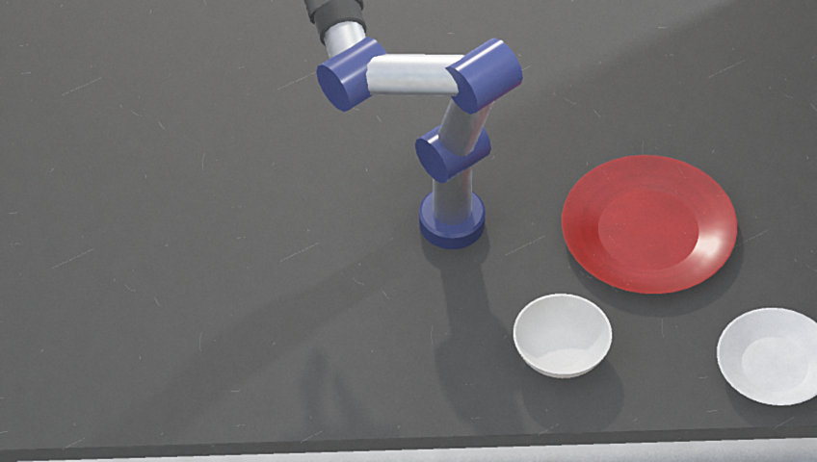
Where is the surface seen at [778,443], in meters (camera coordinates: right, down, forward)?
(0.616, 0.353, 4.665)

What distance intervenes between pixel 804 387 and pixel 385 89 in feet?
2.350

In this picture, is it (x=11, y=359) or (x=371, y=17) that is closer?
(x=11, y=359)

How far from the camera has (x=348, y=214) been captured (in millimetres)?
4069

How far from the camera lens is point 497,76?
12.120 ft

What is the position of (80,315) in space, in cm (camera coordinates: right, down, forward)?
(-46.3, 11.9, 396.1)

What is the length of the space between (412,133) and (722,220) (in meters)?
0.479

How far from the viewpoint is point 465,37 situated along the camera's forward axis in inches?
168.35

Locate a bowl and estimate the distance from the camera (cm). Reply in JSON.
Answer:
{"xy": [562, 335], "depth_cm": 393.1}

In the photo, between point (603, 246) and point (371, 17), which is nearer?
point (603, 246)

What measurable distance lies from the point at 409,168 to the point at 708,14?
1.799ft

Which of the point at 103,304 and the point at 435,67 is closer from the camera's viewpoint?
the point at 435,67

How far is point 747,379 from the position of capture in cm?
388.2

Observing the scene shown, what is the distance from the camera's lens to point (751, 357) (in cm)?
390.7

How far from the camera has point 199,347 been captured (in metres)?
3.925

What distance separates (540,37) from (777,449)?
0.866 meters

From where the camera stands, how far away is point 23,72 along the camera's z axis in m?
4.236

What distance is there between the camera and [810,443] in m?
4.665
